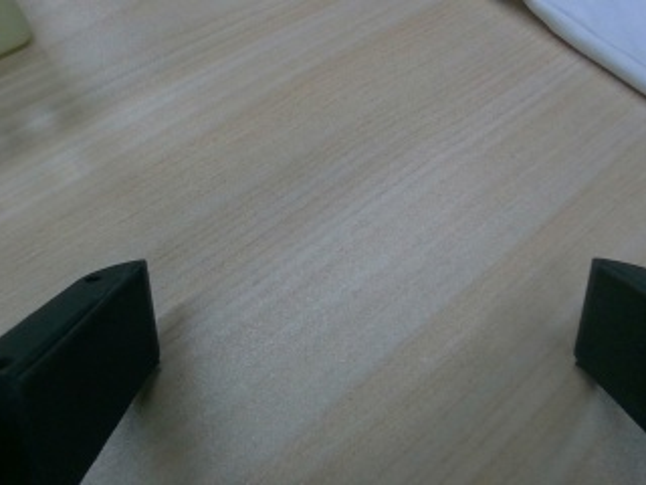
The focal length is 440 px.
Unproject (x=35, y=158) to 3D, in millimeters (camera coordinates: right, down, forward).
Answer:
(-84, -24, 128)

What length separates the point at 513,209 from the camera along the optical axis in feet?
0.395

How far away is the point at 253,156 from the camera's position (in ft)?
0.423

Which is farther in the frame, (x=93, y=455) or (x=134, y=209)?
(x=134, y=209)

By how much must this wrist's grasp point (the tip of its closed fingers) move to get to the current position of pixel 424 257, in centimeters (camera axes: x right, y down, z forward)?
(1.5, -0.4, 0.0)

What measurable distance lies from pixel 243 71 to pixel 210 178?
43 millimetres

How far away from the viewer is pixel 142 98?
0.139m

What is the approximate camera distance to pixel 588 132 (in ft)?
0.436

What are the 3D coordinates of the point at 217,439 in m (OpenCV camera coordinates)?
(-0.023, 0.042, 0.094)

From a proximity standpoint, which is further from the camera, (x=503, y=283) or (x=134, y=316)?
(x=503, y=283)

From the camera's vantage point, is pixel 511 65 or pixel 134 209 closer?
pixel 134 209

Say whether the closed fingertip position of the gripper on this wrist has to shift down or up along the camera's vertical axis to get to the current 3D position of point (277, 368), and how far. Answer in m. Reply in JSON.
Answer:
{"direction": "down", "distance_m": 0.021}

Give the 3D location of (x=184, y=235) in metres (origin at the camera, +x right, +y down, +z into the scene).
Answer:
(-0.037, -0.002, 0.117)

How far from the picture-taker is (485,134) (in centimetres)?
13.2

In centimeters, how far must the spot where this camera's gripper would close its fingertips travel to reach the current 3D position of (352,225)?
1.4

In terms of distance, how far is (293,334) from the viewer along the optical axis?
0.343 feet

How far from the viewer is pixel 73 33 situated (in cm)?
15.3

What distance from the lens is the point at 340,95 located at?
0.459ft

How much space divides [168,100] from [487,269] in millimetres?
108

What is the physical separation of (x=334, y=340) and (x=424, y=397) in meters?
0.024

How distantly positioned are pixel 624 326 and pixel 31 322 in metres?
0.096

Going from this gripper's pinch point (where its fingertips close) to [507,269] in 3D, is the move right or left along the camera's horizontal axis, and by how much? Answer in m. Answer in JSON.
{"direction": "right", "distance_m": 0.036}

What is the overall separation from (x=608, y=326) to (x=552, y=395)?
26 mm

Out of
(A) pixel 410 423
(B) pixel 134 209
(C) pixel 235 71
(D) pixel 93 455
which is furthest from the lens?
(C) pixel 235 71

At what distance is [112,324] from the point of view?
2.82 inches

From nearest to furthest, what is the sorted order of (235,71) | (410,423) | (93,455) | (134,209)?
(93,455) → (410,423) → (134,209) → (235,71)

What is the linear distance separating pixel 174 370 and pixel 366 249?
55mm
